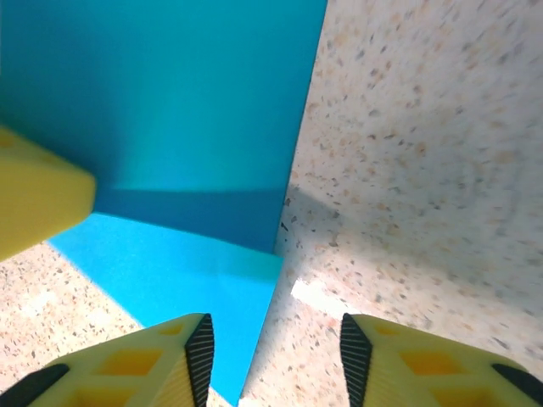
From the viewpoint of this photo, the spot at <178, 195> is 0.141 meters away.
The spot at <40, 332> sits deeper in the scene than the spot at <305, 166>, by 0.084 meters.
Of the spot at <176, 188> and the spot at <69, 354>, the camera is farther from the spot at <176, 188>.
